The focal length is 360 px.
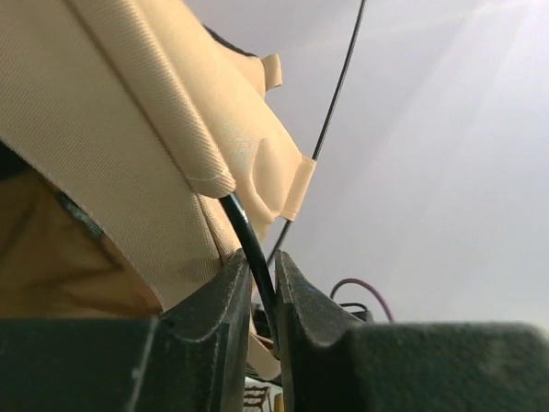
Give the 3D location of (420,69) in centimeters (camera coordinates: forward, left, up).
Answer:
(69.7, -28.0, 26.1)

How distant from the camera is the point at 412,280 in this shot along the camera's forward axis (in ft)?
2.74

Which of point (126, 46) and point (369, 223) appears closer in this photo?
point (126, 46)

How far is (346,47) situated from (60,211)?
63.9 centimetres

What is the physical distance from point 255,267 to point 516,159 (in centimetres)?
76.4

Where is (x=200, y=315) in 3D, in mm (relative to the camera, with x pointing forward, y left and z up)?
(78, 16, -24)

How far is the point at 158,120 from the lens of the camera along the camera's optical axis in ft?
0.41

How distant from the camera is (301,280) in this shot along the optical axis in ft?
0.34

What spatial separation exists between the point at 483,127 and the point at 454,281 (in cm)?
34.3

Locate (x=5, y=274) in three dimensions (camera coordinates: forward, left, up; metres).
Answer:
(0.231, 0.178, -0.045)

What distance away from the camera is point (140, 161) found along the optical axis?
13.5cm

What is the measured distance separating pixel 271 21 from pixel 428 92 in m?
0.34

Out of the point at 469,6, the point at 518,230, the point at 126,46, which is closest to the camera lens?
the point at 126,46

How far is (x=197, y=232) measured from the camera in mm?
145

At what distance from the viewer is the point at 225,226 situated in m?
0.15

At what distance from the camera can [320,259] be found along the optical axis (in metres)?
0.85

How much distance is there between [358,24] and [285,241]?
0.48m

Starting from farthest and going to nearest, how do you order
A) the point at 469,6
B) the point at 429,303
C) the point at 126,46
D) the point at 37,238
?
the point at 429,303 > the point at 469,6 > the point at 37,238 > the point at 126,46

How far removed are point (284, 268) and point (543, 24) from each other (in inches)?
31.06

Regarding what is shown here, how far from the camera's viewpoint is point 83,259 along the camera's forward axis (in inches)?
9.73

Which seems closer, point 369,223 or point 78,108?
point 78,108

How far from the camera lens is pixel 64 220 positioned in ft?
0.78

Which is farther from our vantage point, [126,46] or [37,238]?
[37,238]
